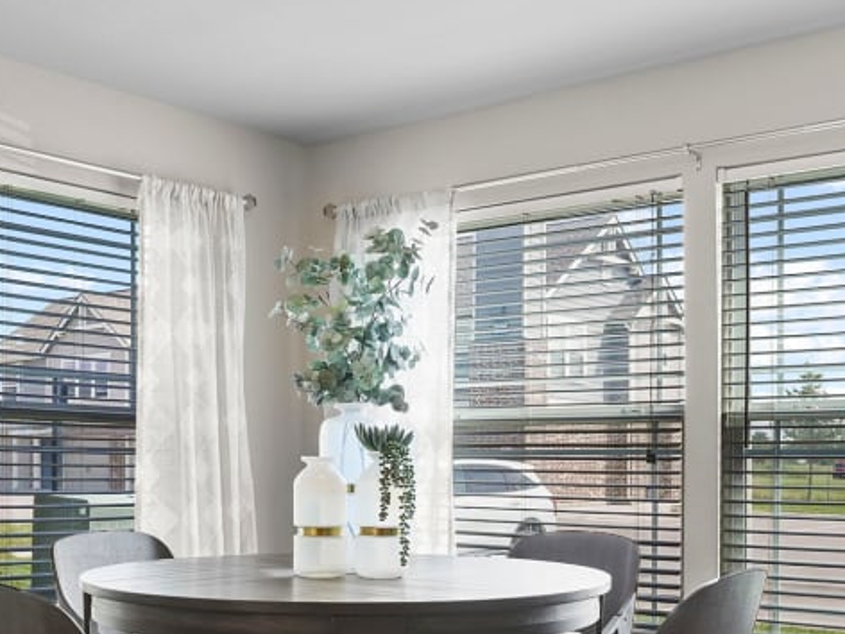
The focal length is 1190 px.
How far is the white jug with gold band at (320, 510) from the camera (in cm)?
273.4
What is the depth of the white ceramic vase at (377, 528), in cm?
269.7
